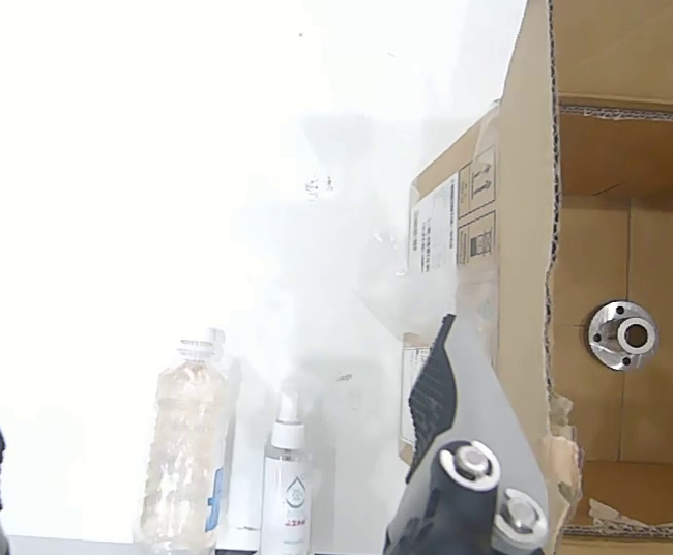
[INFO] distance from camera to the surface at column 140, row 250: 380 millimeters.
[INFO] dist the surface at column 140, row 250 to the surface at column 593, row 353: 377 millimeters.
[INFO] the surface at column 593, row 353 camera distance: 459 millimeters.
